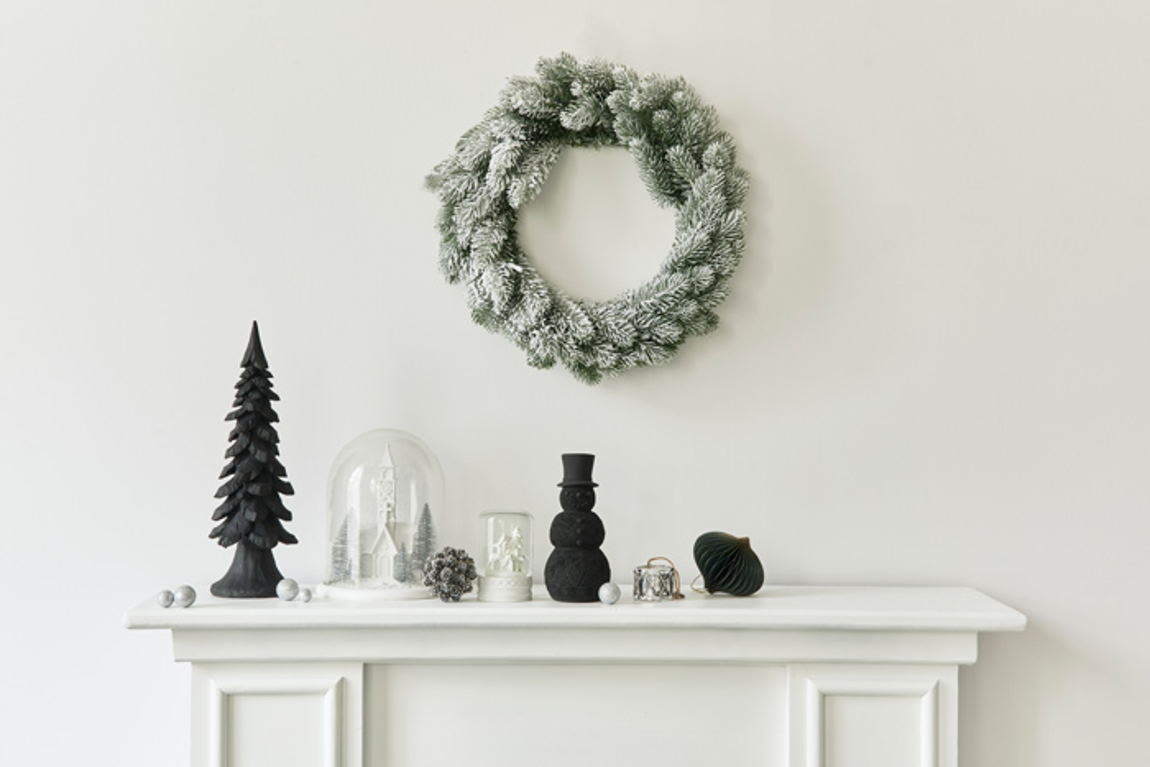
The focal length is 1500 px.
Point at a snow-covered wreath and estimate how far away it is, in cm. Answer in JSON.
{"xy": [523, 173], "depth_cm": 220.6}
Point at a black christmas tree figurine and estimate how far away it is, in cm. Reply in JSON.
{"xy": [252, 486], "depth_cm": 209.0}
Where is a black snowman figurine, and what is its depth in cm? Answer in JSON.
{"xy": [577, 537], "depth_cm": 204.3}
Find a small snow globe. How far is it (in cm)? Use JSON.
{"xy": [381, 518], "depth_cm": 209.8}
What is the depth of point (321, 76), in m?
2.256
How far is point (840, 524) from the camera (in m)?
2.224
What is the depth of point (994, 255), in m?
2.242
